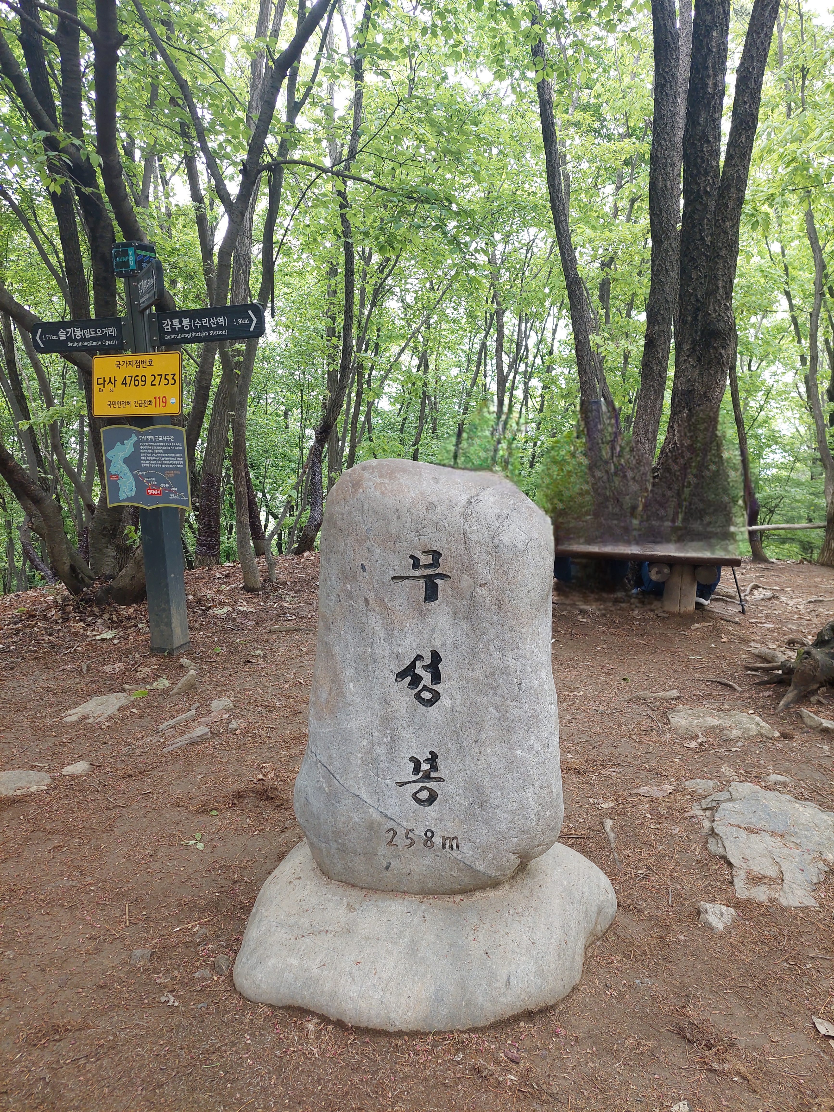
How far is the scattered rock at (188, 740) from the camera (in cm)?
351.9
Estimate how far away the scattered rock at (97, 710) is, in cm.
395.9
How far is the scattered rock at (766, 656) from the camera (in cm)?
454.1
